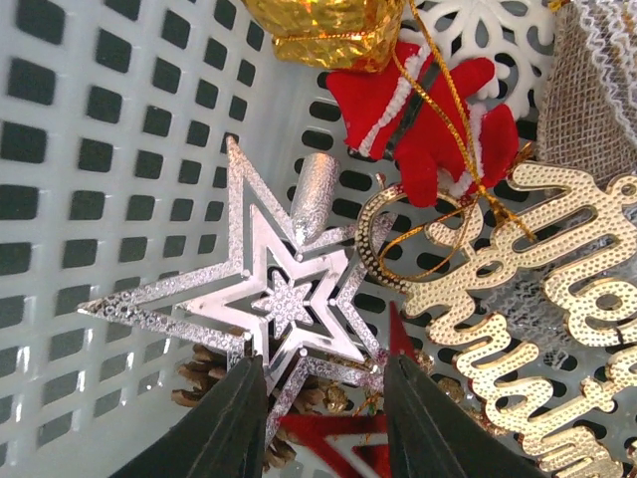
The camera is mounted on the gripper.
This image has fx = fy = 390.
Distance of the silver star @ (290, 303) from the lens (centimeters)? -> 10.9
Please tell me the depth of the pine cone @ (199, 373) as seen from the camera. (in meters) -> 0.109
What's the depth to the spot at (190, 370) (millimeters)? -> 110
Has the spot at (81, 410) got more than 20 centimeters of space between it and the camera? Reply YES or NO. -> NO
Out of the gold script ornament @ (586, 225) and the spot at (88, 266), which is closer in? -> spot at (88, 266)
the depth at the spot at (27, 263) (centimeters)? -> 7.1
